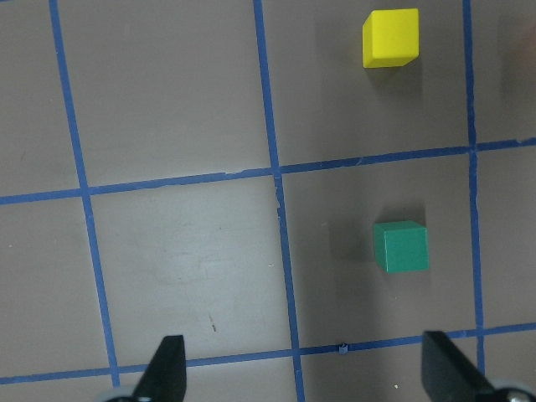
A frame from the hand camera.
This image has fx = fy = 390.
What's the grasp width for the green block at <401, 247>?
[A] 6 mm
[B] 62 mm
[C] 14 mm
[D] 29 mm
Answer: B
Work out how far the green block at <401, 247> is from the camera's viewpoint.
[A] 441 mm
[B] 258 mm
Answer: A
